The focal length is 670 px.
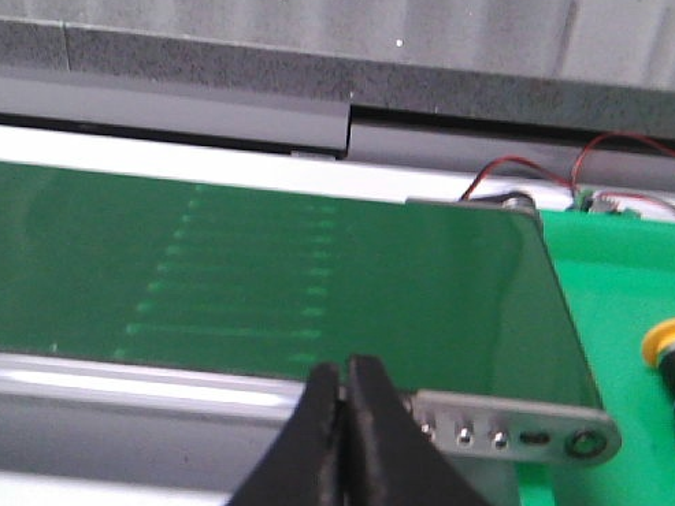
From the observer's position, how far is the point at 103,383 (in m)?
0.276

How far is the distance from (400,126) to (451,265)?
0.236 metres

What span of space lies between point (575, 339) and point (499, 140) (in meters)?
0.281

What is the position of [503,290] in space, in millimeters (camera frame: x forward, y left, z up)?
(325, -81, -18)

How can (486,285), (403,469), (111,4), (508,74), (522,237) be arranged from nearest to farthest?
(403,469), (486,285), (522,237), (508,74), (111,4)

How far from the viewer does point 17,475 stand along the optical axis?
0.309 metres

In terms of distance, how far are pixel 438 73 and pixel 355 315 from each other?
0.270 m

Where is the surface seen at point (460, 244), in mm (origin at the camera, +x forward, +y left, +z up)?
(357, -66, 5)

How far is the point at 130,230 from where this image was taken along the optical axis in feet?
1.147

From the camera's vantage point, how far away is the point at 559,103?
51.1cm

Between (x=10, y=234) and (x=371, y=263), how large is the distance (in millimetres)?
181

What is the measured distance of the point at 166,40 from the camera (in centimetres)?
51.1

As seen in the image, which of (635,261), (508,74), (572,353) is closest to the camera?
(572,353)

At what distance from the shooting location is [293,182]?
0.533 meters

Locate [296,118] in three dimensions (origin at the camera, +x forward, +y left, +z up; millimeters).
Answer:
(550, 34, 111)

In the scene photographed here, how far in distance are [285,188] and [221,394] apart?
0.901 ft

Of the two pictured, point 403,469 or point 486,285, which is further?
point 486,285

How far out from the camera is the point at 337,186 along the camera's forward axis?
0.533 meters

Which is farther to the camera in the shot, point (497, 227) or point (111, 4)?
point (111, 4)

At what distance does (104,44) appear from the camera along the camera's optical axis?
51.6cm

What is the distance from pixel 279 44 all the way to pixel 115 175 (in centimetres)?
19.0

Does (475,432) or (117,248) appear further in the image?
(117,248)

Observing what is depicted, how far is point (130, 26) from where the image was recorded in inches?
20.54
